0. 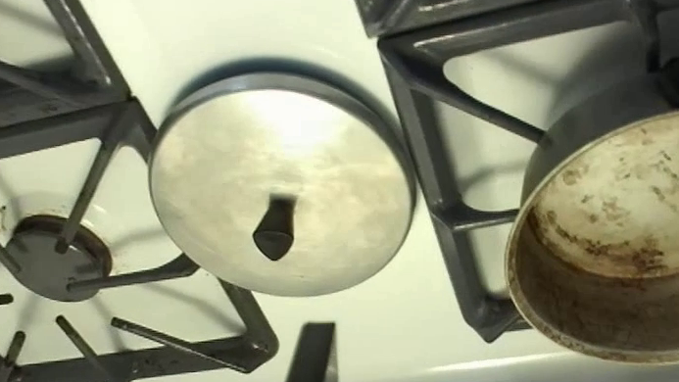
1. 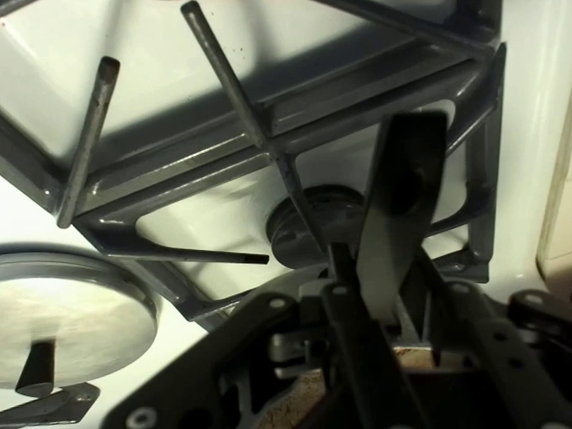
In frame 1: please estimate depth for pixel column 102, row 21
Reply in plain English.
It's roughly 21.3 cm from the lens.
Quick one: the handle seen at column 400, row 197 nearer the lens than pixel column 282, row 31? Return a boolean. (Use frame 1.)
True
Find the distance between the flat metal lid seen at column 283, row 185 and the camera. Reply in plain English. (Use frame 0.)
About 41.5 cm from the camera.
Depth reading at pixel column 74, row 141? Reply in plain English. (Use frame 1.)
The depth is 25.0 cm.
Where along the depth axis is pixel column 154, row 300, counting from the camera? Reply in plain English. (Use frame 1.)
Estimated at 35.0 cm.
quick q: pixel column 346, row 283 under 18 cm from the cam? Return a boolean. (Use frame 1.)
True
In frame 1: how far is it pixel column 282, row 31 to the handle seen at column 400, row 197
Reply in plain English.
Estimated: 13.5 cm.
